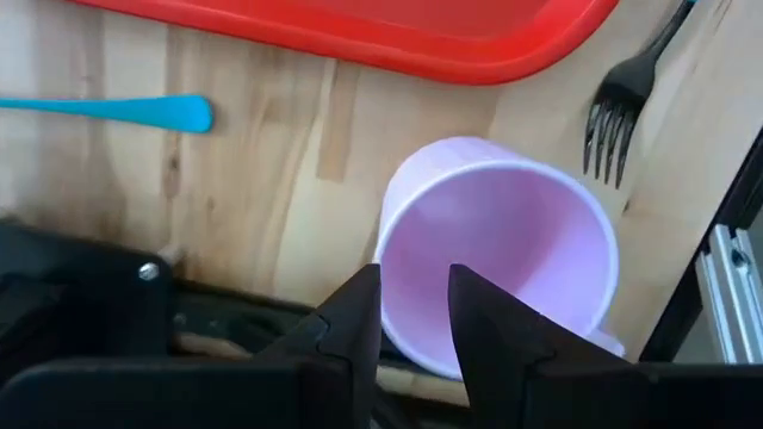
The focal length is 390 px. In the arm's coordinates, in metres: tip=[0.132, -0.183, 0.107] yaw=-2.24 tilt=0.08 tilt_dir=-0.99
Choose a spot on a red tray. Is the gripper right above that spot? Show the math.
Red tray: at (451, 41)
Spot straight below the gripper: (397, 195)
Gap right in the image ≈ 0.025 m
Gap up in the image ≈ 0.081 m
Image right, in the arm's axes = (cos(yaw), sin(yaw)) = (cos(-2.24), sin(-2.24)) = (-0.620, -0.784)
Image up, in the arm's axes = (-sin(yaw), cos(yaw)) = (0.784, -0.620)
Move = gap right × image right + gap up × image up = 0.025 × (-0.620, -0.784) + 0.081 × (0.784, -0.620) = (0.048, -0.070) m
Goal = tip + move = (0.132, -0.183) + (0.048, -0.070) = (0.180, -0.253) m
Length of the move = √(0.048² + (-0.070)²) = 0.085 m
Lined up (within 0.02 m)? 0.085 ≥ 0.02, so no
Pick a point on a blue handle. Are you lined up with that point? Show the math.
Blue handle: at (175, 112)
Spot straight below the gripper: (397, 195)
Gap right in the image ≈ -0.120 m
Gap up in the image ≈ 0.047 m
Image right, in the arm's axes = (cos(yaw), sin(yaw)) = (cos(-2.24), sin(-2.24)) = (-0.620, -0.784)
Image up, in the arm's axes = (-sin(yaw), cos(yaw)) = (0.784, -0.620)
Move = gap right × image right + gap up × image up = -0.120 × (-0.620, -0.784) + 0.047 × (0.784, -0.620) = (0.111, 0.065) m
Goal = tip + move = (0.132, -0.183) + (0.111, 0.065) = (0.243, -0.118) m
Length of the move = √(0.111² + 0.065²) = 0.129 m
Lined up (within 0.02 m)? 0.129 ≥ 0.02, so no
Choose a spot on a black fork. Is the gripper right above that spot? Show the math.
Black fork: at (624, 91)
Spot straight below the gripper: (397, 195)
Gap right in the image ≈ 0.116 m
Gap up in the image ≈ 0.058 m
Image right, in the arm's axes = (cos(yaw), sin(yaw)) = (cos(-2.24), sin(-2.24)) = (-0.620, -0.784)
Image up, in the arm's axes = (-sin(yaw), cos(yaw)) = (0.784, -0.620)
Move = gap right × image right + gap up × image up = 0.116 × (-0.620, -0.784) + 0.058 × (0.784, -0.620) = (-0.026, -0.127) m
Goal = tip + move = (0.132, -0.183) + (-0.026, -0.127) = (0.106, -0.310) m
Length of the move = √((-0.026)² + (-0.127)²) = 0.130 m
Lined up (within 0.02 m)? 0.130 ≥ 0.02, so no
